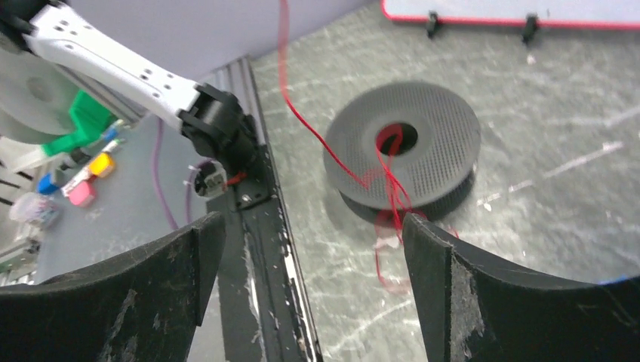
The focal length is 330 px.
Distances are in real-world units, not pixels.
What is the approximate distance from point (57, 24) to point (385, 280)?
0.509 m

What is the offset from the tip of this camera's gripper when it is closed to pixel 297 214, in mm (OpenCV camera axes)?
(-36, 34, 342)

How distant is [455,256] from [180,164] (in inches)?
24.58

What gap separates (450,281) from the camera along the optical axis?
0.299ft

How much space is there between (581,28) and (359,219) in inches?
17.65

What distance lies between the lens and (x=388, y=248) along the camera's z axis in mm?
422

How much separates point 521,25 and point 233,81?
0.545m

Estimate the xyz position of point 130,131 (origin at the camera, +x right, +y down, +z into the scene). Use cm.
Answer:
(-44.5, -10.9, 74.2)

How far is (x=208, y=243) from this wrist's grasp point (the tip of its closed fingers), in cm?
4.6

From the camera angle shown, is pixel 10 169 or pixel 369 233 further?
pixel 10 169

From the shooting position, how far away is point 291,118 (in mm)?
598

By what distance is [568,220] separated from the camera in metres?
0.371

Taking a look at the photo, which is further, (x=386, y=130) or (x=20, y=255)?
(x=20, y=255)

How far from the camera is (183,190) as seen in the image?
0.589 meters

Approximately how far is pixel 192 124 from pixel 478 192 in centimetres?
38.8

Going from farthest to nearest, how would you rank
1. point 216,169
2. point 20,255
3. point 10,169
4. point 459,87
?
1. point 10,169
2. point 20,255
3. point 216,169
4. point 459,87

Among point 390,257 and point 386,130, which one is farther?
point 386,130

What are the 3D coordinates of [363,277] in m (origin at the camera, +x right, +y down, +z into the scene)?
(0.047, 0.123, 0.413)

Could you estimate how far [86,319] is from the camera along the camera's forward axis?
0.063 m

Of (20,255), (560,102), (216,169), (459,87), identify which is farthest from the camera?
(20,255)

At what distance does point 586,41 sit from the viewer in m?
0.481

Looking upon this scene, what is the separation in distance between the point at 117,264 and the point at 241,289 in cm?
39.4

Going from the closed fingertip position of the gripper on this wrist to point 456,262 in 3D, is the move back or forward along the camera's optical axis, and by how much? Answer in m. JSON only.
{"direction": "back", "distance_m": 0.063}

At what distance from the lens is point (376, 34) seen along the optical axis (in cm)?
64.2

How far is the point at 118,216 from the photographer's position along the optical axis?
0.612 m

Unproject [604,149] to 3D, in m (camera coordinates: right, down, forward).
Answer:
(0.341, -0.036, 0.397)

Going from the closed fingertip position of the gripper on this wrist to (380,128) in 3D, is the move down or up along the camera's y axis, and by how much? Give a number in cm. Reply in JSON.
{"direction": "up", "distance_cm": 8.7}
